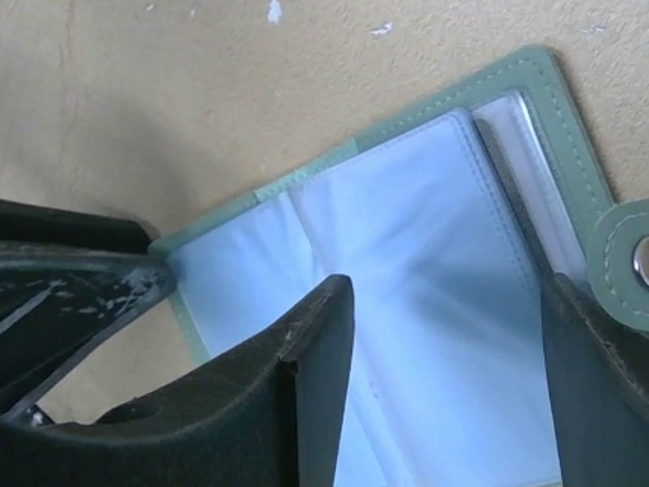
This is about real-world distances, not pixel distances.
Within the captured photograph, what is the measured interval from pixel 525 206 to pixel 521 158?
1.1cm

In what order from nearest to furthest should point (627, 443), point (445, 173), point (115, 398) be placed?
point (627, 443) < point (445, 173) < point (115, 398)

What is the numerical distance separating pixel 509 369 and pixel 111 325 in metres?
0.13

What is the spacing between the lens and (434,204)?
0.16 m

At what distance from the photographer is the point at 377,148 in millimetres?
165

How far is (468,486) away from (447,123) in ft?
0.32

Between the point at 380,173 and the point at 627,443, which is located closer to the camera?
the point at 627,443

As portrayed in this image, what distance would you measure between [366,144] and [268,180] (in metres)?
0.04

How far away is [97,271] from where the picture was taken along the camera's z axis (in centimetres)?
21.0

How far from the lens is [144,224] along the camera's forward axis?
254mm

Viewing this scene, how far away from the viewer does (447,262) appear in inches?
6.34

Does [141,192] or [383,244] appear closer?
[383,244]

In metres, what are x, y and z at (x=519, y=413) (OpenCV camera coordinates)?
(0.049, 0.043, 0.160)

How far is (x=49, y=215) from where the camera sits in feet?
0.74

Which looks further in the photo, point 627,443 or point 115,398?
point 115,398

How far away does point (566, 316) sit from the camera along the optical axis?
0.363ft

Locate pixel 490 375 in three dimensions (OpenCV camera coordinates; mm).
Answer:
(42, 33, 162)

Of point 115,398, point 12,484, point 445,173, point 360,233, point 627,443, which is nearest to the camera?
point 12,484

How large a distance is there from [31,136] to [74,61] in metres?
0.05

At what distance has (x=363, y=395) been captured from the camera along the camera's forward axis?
0.19 metres

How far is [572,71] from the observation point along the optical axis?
0.445ft

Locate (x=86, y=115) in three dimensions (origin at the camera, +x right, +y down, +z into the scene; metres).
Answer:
(-0.084, -0.047, 0.258)
